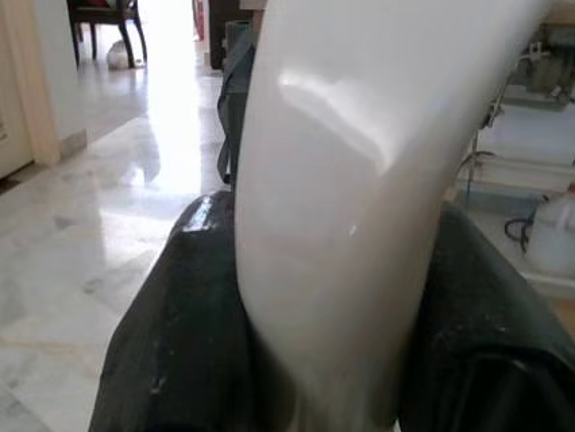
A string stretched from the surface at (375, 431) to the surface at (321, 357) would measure 2 centimetres.
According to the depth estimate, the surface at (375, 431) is 8 centimetres from the camera.
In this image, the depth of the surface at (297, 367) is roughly 7 centimetres.
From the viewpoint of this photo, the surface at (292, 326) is 6 centimetres away.
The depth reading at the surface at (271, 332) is 6 centimetres.
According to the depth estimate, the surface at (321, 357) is 6 centimetres from the camera.
